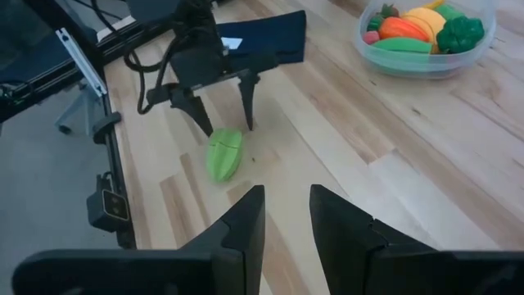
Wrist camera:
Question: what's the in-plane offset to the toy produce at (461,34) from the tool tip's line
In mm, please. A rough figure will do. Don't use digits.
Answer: right two hundred forty millimetres, up seventy-five millimetres

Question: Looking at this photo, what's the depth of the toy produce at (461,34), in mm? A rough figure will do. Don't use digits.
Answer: three hundred thirty-four millimetres

